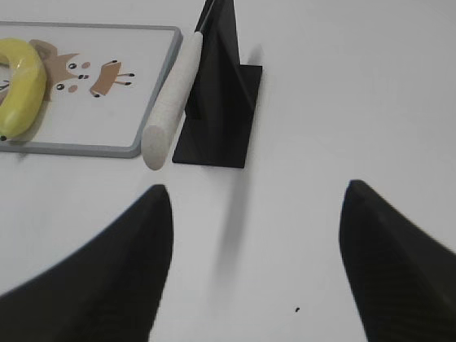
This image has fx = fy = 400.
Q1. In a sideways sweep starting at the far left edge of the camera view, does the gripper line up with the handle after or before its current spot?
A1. Before.

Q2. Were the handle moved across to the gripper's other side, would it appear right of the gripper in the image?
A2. Yes.

